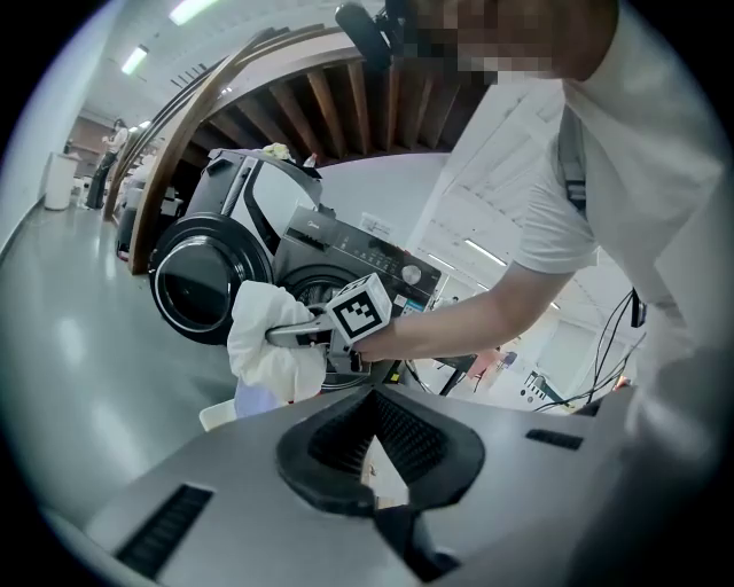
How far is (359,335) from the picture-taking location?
0.236m

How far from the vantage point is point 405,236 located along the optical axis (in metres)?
1.954

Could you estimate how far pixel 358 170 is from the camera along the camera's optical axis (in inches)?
71.28

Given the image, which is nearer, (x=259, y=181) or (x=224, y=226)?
(x=224, y=226)

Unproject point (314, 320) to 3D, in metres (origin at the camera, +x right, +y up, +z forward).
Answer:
(-0.086, -0.041, 0.270)

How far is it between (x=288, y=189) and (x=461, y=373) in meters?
1.472

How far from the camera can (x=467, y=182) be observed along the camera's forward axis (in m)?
2.019

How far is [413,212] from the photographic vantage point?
6.230ft

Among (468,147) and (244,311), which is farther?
(468,147)

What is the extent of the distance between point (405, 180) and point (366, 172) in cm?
47.4

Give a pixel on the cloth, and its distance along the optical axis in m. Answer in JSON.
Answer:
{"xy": [255, 322], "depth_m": 0.234}

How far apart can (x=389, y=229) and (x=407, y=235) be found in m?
1.381

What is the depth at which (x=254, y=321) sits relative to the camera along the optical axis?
234 millimetres

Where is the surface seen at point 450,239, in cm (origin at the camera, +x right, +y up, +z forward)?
(196.4, 134.1, 382.0)

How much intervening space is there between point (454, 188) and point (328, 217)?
8.513ft

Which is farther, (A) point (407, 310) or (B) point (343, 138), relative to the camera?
(B) point (343, 138)

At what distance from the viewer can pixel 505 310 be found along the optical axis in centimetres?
22.0

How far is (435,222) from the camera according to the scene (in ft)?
11.695
